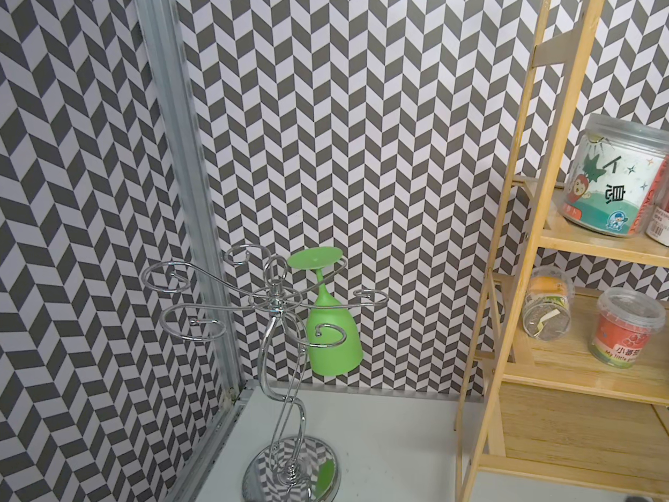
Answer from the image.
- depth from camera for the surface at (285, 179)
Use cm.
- It's roughly 63.9 cm from the lens.
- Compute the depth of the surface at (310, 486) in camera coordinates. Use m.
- I'd say 0.546 m.
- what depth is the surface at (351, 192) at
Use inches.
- 24.4 in or so.
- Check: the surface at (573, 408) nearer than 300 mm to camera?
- no
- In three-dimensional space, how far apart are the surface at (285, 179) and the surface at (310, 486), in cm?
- It's about 45.6 cm.
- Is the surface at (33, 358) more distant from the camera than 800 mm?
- no
